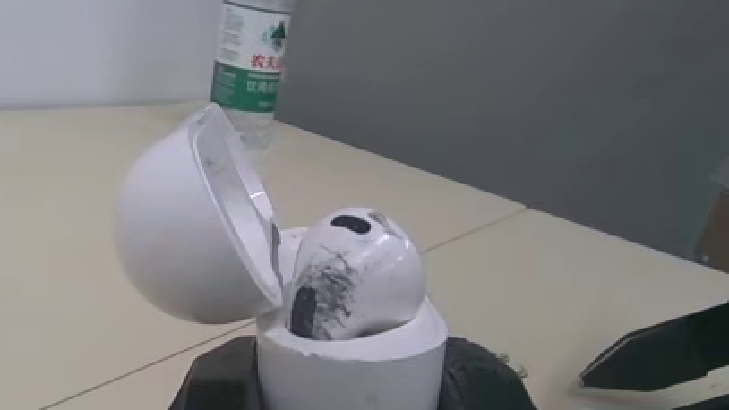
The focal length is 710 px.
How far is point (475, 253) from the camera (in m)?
0.50
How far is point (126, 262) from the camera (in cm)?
7.4
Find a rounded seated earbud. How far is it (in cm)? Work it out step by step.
Location: (359, 273)
Endpoints: (292, 273), (423, 273)
Size in the image = 423 - 292 = 131 px
True size ~ 1.4 cm
Distance from the camera = focal length * true size / size in the image = 710 * 1.4 / 131 = 7.6 cm
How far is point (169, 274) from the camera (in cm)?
7.2
